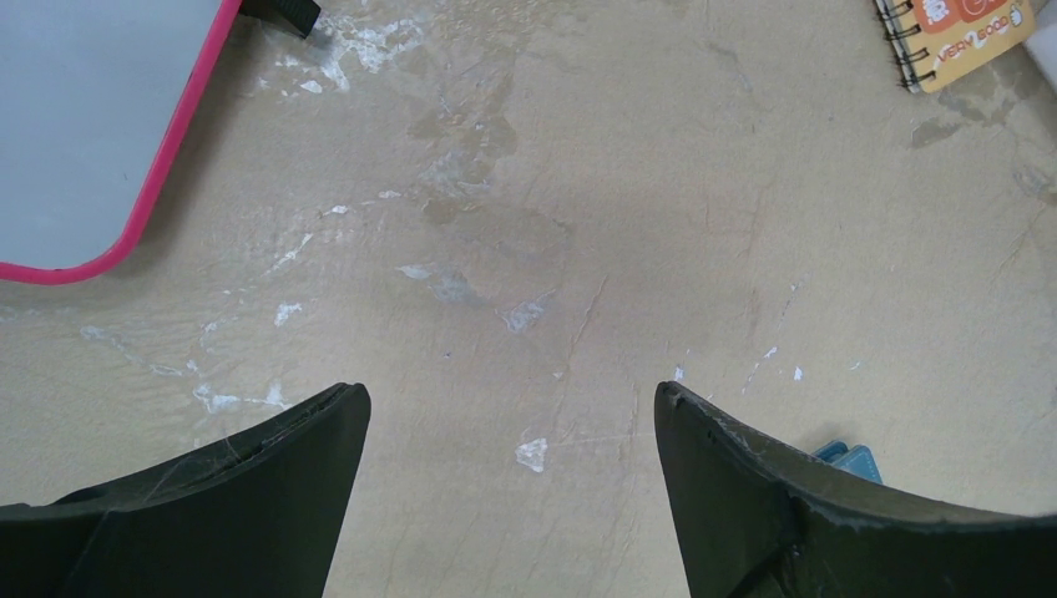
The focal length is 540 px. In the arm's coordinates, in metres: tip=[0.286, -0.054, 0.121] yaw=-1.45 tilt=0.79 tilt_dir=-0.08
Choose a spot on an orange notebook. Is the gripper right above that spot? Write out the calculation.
Orange notebook: pixel (949, 34)
Spot straight below the gripper: (473, 342)
Offset right in the image ≈ 0.243 m
Offset up in the image ≈ 0.158 m
Image right, in the arm's axes = (cos(yaw), sin(yaw)) = (cos(-1.45), sin(-1.45)) = (0.121, -0.993)
Image up, in the arm's axes = (-sin(yaw), cos(yaw)) = (0.993, 0.121)
Move = offset right · image right + offset up · image up = 0.243 · (0.121, -0.993) + 0.158 · (0.993, 0.121) = (0.186, -0.222) m
Goal = tip + move = (0.286, -0.054) + (0.186, -0.222) = (0.472, -0.276) m
Distance to move = √(0.186² + (-0.222)²) = 0.290 m
Lined up (within 0.02 m)? 0.290 ≥ 0.02, so no
